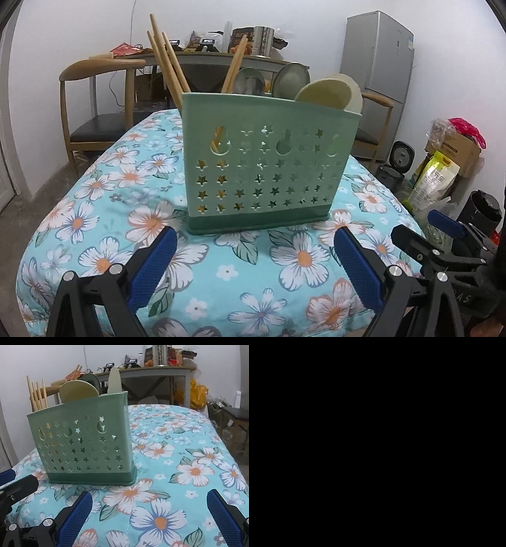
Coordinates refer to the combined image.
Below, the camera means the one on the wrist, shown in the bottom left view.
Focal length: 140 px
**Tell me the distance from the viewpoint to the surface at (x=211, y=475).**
7.7 inches.

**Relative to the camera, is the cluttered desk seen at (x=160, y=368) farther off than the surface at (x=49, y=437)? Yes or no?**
Yes.

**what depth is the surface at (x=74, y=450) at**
8.7 inches.

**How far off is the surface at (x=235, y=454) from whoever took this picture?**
40.3 inches.

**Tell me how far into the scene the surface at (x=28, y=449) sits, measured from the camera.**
53.8 inches.

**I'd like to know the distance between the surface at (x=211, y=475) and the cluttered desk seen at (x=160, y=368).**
29.3 inches.

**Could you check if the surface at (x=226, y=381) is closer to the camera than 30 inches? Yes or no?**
No.

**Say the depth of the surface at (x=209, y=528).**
4.9 inches.

